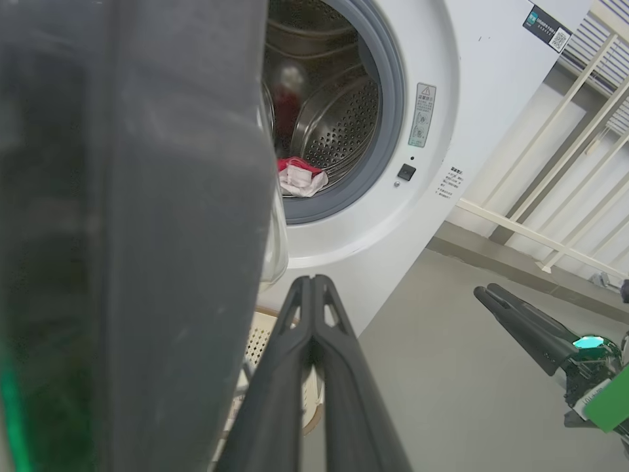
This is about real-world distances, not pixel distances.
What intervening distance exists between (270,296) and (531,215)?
1.428 m

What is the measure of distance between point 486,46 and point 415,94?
0.098m

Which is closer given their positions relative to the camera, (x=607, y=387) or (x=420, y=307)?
(x=607, y=387)

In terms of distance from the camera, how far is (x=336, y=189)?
1.807 ft

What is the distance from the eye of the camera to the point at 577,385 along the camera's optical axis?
220 mm

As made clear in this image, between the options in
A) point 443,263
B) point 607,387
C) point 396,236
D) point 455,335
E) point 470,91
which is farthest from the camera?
point 443,263

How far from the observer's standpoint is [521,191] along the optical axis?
1.460m

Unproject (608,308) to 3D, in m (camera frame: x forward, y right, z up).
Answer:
(1.486, 1.404, -0.348)

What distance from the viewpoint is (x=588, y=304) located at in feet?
4.896

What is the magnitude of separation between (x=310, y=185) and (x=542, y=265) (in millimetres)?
1503

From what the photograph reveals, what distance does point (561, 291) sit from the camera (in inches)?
58.31

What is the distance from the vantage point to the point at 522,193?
4.800 feet

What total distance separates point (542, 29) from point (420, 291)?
88.0 centimetres

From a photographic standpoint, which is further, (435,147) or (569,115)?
(569,115)

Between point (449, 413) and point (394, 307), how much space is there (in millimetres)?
324

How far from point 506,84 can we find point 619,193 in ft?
4.651

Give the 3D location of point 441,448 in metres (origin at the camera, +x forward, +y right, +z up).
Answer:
(0.681, 0.268, -0.453)

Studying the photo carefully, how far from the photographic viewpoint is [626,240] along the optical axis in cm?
146.7

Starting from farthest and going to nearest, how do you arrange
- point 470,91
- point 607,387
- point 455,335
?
point 455,335 > point 470,91 > point 607,387

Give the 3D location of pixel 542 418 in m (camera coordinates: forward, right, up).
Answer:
(0.850, 0.613, -0.494)

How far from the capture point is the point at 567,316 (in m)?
1.361

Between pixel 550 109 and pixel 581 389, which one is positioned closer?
pixel 581 389

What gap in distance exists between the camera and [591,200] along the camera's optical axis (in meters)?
1.411
